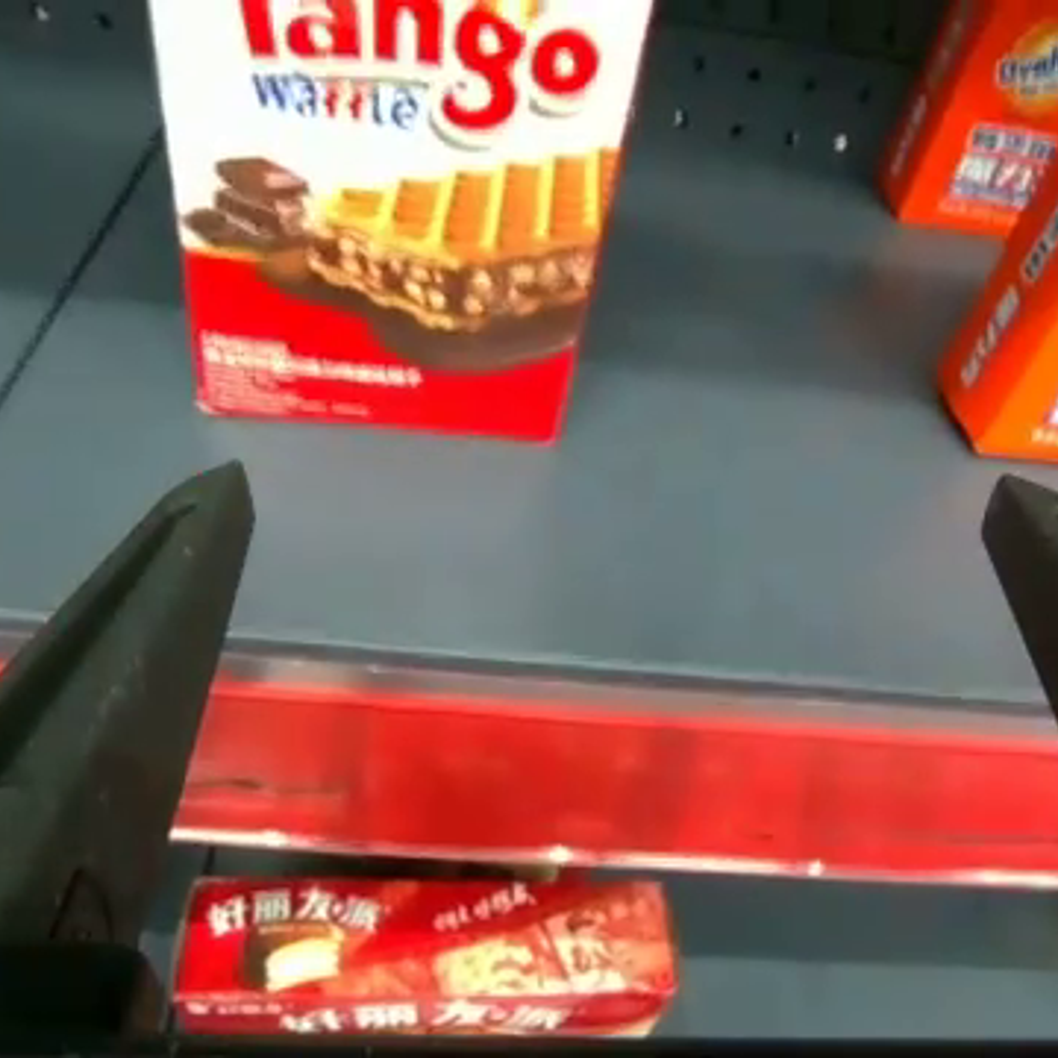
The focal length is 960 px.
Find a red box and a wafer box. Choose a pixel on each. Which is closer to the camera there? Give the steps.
Red box: pixel (418, 956), depth ≈ 48.2 cm
Wafer box: pixel (398, 207), depth ≈ 22.7 cm
Depths: 22.7 < 48.2
Answer: wafer box
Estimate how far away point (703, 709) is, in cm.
21.9
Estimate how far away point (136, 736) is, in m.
0.088
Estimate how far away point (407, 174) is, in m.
0.222
